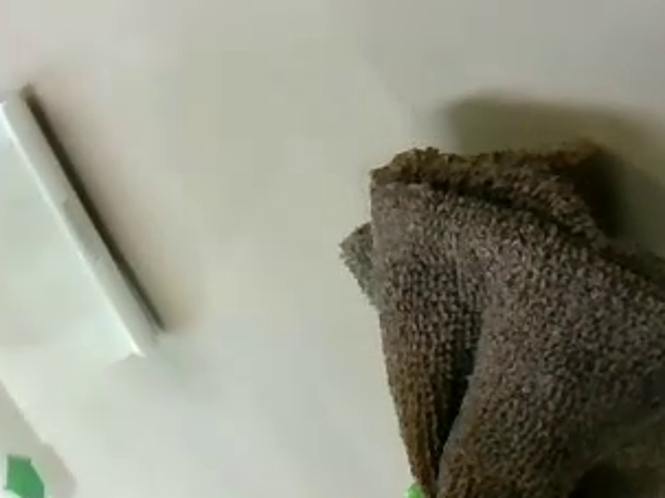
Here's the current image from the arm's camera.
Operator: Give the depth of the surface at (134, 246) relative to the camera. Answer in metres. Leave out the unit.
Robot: 0.274
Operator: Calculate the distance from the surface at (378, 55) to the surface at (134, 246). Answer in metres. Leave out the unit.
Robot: 0.146
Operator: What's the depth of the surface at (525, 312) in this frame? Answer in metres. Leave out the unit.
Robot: 0.116
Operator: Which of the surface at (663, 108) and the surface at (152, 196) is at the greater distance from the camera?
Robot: surface at (152, 196)
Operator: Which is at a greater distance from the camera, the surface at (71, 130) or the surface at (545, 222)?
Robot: surface at (71, 130)
